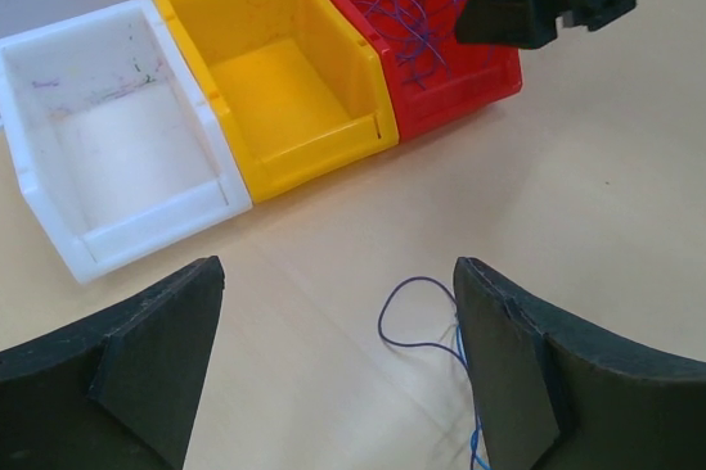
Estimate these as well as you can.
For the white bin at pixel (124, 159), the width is 11.9 centimetres.
